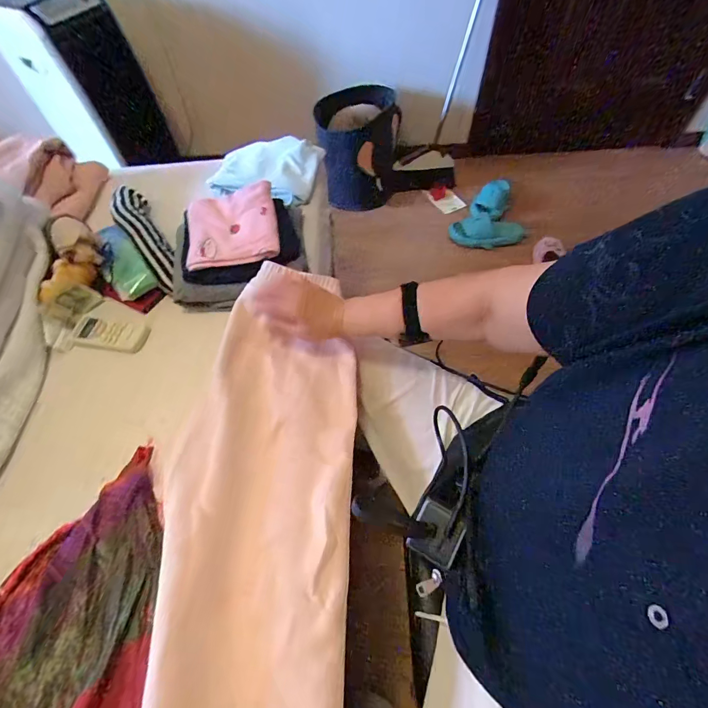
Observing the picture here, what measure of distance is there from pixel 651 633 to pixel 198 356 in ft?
2.341

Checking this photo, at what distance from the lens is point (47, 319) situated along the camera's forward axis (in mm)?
628

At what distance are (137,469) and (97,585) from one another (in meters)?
0.137

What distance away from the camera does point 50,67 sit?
1.191 meters

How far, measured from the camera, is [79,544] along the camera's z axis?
1.554ft

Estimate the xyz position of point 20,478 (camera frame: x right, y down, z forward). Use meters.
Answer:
(-0.519, 0.194, 0.588)

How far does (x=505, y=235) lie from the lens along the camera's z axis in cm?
159.9

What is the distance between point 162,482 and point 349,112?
171.9 cm

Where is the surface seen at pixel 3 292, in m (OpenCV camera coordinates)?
(-0.542, -0.095, 0.583)

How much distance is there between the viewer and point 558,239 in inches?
56.45

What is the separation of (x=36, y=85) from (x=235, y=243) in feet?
4.273

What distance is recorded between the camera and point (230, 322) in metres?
0.583

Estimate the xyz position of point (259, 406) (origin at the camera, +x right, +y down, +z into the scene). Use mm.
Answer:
(-142, 78, 565)

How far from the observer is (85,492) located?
0.639 m

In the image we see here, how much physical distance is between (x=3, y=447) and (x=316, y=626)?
0.505 metres

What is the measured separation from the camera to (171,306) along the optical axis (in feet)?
2.257

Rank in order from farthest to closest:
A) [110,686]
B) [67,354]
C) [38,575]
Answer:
[67,354]
[38,575]
[110,686]

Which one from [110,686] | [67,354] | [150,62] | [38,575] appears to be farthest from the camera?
[150,62]

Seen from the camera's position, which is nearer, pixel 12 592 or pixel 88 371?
pixel 12 592

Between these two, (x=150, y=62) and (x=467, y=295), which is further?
(x=150, y=62)

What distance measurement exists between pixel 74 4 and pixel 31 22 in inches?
6.51

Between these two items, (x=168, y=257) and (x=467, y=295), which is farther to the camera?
(x=168, y=257)

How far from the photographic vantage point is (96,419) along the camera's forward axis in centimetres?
66.0
